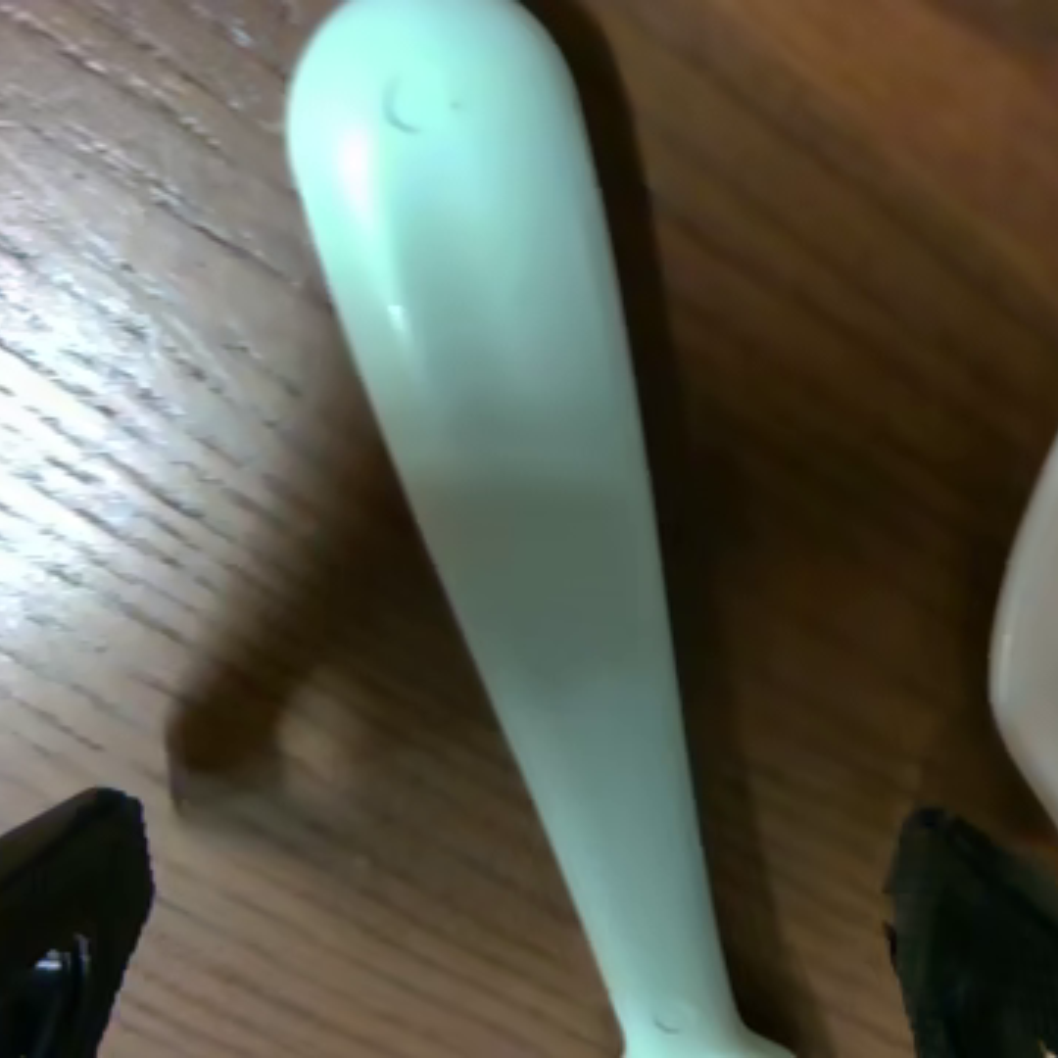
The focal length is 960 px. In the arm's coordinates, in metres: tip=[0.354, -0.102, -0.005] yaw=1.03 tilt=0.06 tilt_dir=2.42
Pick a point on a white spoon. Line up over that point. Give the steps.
White spoon: at (439, 130)
Spot straight below the gripper: (509, 823)
Error right in the picture ≈ -0.005 m
Error up in the picture ≈ 0.069 m
Picture right, in the arm's axes = (cos(yaw), sin(yaw)) = (cos(1.03), sin(1.03)) = (0.515, 0.857)
Picture up, in the arm's axes = (-sin(yaw), cos(yaw)) = (-0.857, 0.515)
Move = error right × picture right + error up × picture up = -0.005 × (0.515, 0.857) + 0.069 × (-0.857, 0.515) = (-0.062, 0.031) m
Goal = tip + move = (0.354, -0.102) + (-0.062, 0.031) = (0.292, -0.071) m
Length of the move = √((-0.062)² + 0.031²) = 0.069 m
Already lined up (within 0.02 m)? 0.069 ≥ 0.02, so no
